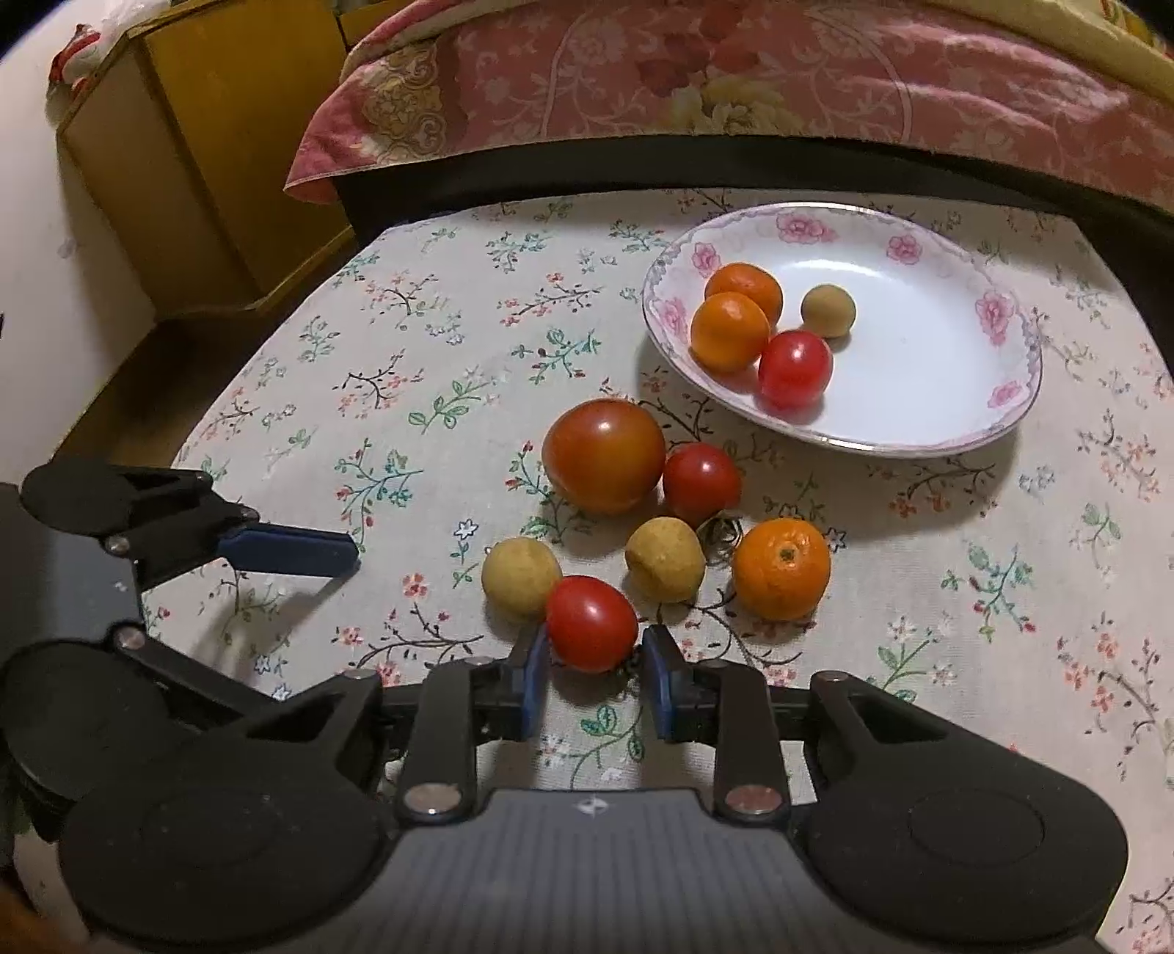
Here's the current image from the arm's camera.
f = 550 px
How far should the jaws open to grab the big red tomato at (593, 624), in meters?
0.026 meters wide.
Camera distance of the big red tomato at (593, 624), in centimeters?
13.9 centimeters, roughly.
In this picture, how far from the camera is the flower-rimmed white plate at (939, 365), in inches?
Looks like 8.2 inches.
